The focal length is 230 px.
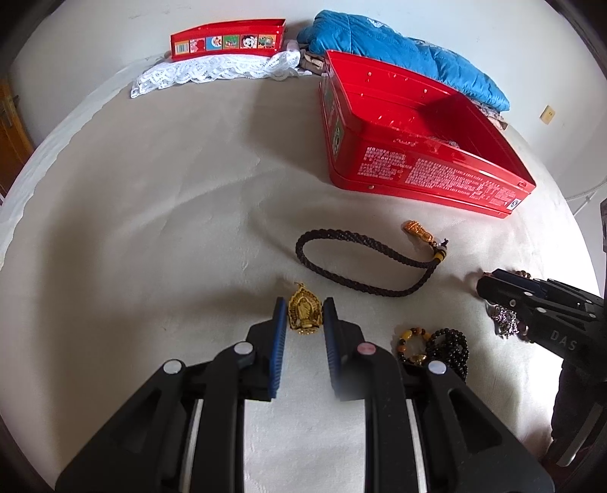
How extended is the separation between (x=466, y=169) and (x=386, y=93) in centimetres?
23.1

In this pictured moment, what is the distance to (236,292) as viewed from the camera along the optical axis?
13.7 cm

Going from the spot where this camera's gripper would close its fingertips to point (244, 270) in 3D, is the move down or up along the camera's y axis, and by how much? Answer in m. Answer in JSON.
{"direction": "up", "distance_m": 0.021}

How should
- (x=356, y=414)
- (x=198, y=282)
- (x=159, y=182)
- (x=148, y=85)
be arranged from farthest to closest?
1. (x=148, y=85)
2. (x=159, y=182)
3. (x=198, y=282)
4. (x=356, y=414)

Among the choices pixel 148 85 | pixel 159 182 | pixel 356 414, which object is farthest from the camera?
pixel 148 85

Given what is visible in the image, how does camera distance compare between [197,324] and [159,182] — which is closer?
[197,324]

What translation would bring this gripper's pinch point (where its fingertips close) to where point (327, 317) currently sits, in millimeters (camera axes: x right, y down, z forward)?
(11, -2, -24)

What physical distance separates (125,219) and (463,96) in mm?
493

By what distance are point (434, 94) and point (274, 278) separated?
0.39 meters

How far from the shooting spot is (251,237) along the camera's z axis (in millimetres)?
156

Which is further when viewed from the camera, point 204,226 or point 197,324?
point 204,226

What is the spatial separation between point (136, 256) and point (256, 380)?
0.13 meters

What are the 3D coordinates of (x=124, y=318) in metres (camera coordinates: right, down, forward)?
(-0.120, 0.046, 0.115)

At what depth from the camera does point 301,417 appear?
106 millimetres

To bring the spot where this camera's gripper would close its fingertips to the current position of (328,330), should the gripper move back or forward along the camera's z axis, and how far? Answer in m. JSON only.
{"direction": "back", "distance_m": 0.030}

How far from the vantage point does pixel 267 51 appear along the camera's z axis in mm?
315

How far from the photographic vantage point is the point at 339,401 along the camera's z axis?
4.44 inches

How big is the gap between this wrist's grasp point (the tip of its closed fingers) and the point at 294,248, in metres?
0.04

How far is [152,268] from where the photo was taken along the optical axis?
0.14m

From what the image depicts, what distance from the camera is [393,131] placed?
13.7 centimetres

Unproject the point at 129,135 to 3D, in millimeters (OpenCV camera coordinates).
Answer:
(-218, -141, 203)

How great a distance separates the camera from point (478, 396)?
0.11 metres

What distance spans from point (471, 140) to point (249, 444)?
448 mm

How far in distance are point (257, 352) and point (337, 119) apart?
0.18 m

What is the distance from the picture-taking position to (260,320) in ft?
0.43

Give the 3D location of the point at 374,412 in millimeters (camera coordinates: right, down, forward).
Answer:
(19, 44, 50)

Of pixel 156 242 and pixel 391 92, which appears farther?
pixel 391 92
